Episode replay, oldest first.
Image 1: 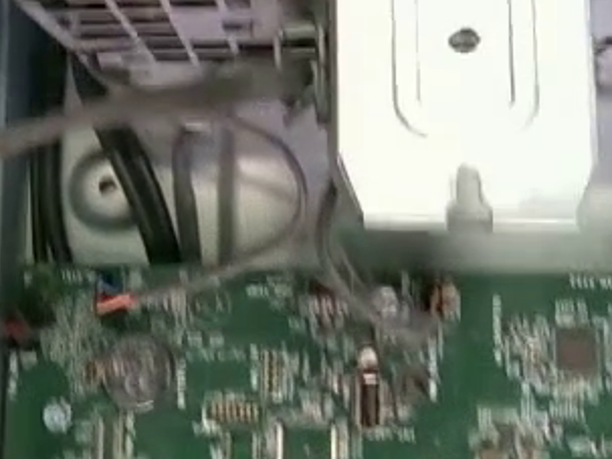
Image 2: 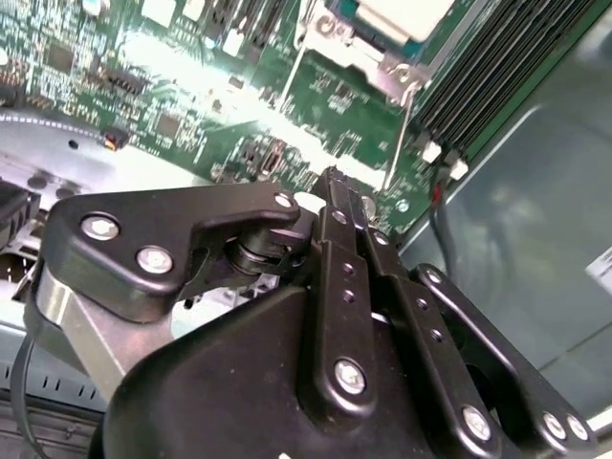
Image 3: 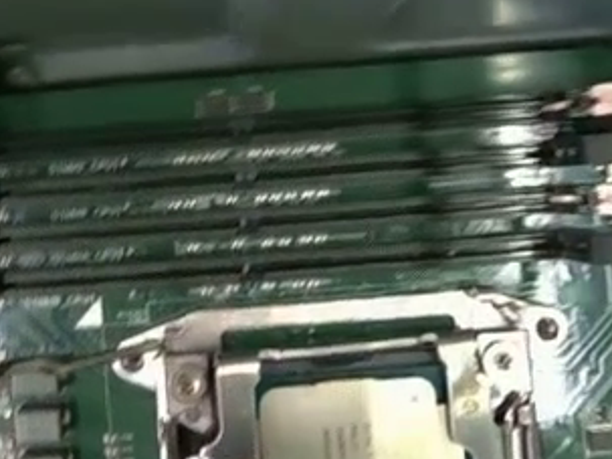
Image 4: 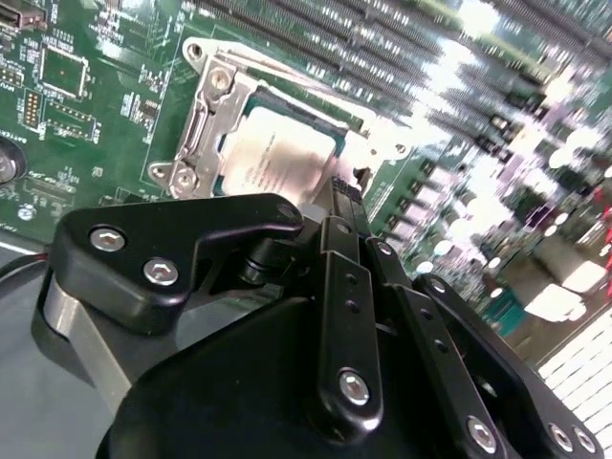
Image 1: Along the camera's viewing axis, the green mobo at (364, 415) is 23 cm out.
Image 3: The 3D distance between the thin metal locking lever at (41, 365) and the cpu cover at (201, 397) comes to 4 cm.
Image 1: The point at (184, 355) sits 23 cm from the camera.
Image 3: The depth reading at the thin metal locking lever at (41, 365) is 18 cm.
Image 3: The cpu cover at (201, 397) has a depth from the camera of 18 cm.
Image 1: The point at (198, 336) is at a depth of 23 cm.
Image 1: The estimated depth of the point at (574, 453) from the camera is 23 cm.
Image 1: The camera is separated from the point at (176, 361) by 23 cm.
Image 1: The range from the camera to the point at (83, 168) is 23 cm.
